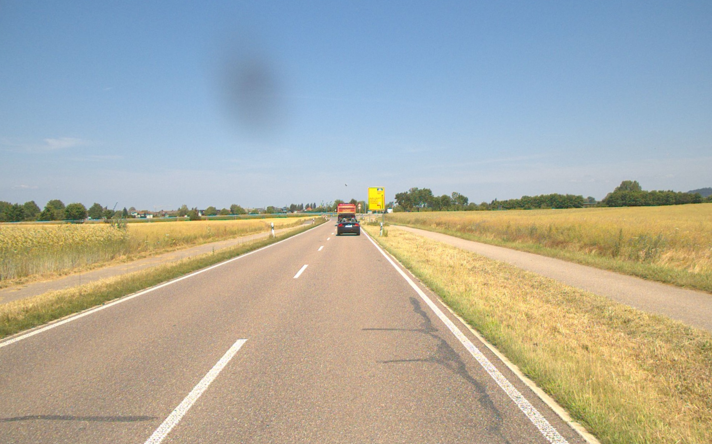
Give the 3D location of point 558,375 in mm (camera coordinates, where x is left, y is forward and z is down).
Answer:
(-1884, 5780, 1368)

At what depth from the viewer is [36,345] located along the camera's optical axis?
300 inches

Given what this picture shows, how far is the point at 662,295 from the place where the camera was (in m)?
12.9

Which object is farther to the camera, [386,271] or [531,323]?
[386,271]

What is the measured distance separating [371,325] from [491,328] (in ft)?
5.44

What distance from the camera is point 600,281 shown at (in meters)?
15.4

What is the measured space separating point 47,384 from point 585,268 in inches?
657

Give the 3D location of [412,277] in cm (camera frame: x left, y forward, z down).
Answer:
(-140, 1544, 132)

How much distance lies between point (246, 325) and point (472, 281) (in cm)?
713

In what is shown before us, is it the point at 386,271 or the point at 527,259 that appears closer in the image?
the point at 386,271

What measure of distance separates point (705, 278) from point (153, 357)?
42.3 ft

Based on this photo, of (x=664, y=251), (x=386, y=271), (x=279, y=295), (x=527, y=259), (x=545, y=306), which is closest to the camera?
(x=545, y=306)

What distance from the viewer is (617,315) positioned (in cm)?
1058

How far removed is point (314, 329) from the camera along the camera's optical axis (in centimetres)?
836

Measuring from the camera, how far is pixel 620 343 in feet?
25.9

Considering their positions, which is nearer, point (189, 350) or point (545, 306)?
point (189, 350)

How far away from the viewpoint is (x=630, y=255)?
66.3 ft

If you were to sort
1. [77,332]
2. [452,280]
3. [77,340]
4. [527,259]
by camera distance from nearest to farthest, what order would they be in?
1. [77,340]
2. [77,332]
3. [452,280]
4. [527,259]

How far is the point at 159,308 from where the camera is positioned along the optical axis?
10430 mm

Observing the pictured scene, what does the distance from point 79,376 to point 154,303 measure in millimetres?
5076

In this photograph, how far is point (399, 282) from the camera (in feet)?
47.0

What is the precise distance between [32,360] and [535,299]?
8701mm

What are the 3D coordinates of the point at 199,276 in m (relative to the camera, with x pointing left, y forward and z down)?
(4.11, 16.38, 1.38)
